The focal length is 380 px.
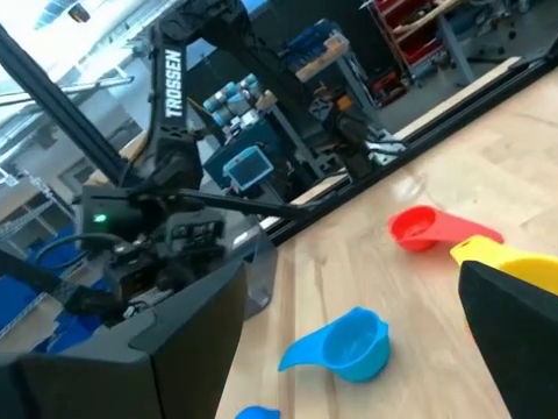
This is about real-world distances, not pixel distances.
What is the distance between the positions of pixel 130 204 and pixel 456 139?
50.1cm

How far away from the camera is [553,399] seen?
0.065 m

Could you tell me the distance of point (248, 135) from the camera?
2674 millimetres

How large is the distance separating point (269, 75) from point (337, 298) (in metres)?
0.358

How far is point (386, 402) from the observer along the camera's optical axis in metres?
0.300

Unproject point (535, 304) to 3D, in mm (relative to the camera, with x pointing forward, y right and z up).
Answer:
(70, 52, -19)

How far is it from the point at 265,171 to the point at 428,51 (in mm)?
2348

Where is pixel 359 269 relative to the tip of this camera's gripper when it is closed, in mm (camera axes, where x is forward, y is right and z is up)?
(371, 84, -59)

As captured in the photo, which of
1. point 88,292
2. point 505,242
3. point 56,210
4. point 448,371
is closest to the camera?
point 448,371

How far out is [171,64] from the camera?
50.5cm

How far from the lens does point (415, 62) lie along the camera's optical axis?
3.805 meters

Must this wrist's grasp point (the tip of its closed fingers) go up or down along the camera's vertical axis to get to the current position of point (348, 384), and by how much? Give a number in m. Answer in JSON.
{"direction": "down", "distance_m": 0.143}

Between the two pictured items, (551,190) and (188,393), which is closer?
(188,393)

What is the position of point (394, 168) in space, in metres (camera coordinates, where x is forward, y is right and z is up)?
(0.649, 0.206, 0.073)

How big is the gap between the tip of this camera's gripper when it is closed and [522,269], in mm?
207

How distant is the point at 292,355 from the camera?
0.383 meters

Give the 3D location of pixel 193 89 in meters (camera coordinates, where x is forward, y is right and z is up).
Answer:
(4.571, -1.000, 1.427)

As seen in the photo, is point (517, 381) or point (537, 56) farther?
point (537, 56)

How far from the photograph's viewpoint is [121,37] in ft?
15.760

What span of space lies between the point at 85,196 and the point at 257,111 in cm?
238.1

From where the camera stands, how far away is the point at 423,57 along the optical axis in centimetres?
375.2

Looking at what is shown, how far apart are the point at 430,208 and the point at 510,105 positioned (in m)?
0.290

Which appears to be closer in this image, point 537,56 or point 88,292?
point 537,56

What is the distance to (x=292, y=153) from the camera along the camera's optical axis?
289.0 cm

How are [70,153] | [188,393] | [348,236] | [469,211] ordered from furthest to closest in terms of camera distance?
[70,153], [348,236], [469,211], [188,393]

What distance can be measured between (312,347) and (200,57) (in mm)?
4602

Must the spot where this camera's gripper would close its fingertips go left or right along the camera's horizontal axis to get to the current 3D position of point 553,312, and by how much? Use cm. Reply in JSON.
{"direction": "right", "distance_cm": 3.1}
